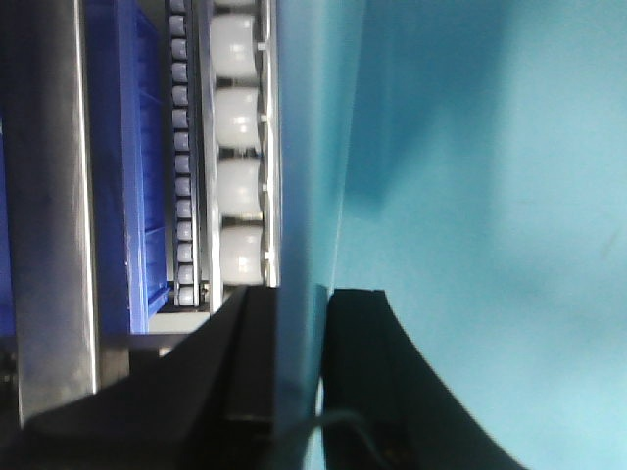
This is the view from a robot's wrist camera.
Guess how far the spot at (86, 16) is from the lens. 22.6 centimeters.
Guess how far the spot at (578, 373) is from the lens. 18.8 centimeters.
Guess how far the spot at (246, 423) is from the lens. 7.5 centimeters.
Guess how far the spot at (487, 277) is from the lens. 18.6 centimeters.
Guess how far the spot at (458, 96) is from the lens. 17.9 centimeters.
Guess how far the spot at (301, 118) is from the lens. 9.6 centimeters.
